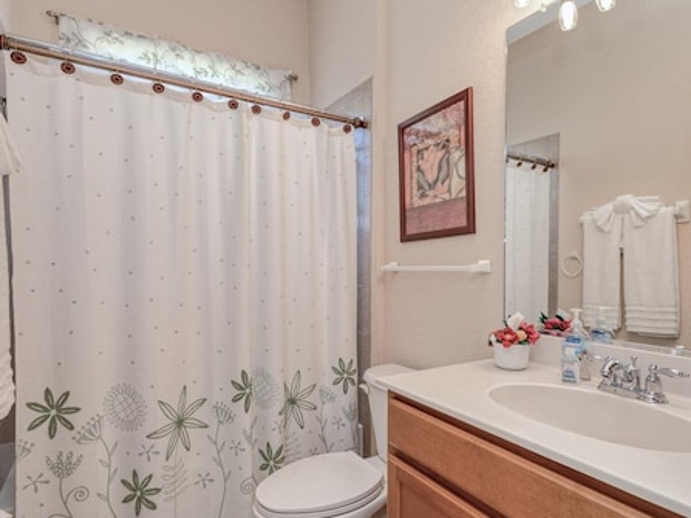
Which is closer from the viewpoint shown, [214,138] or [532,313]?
[532,313]

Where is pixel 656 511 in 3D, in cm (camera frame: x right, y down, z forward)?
(45, 36, 55)

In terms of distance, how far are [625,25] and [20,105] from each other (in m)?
1.91

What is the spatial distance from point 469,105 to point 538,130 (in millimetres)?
307

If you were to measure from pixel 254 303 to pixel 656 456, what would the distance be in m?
1.54

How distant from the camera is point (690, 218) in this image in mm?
970

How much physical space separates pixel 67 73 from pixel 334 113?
3.72 ft

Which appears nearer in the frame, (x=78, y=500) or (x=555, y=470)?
(x=555, y=470)

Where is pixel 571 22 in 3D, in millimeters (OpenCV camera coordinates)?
(685, -711, 1231)

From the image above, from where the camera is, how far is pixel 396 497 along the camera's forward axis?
42.3 inches

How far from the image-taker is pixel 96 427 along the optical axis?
1544 millimetres

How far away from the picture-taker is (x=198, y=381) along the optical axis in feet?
5.61

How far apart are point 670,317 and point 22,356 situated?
1.98 meters

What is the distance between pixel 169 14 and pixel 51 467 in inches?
86.9

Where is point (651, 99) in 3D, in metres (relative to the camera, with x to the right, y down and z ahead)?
(0.81, -0.42, 1.05)

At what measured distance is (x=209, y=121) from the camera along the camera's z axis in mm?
1779

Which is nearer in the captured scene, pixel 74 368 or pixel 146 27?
pixel 74 368

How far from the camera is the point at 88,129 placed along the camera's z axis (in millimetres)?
1571

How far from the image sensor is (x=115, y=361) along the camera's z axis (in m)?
1.58

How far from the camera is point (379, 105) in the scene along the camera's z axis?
200cm

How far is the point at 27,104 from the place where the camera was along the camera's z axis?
4.89ft

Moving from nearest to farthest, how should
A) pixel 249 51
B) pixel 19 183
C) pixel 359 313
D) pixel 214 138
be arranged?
pixel 19 183 < pixel 214 138 < pixel 359 313 < pixel 249 51

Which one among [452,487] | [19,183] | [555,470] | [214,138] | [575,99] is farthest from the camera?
[214,138]
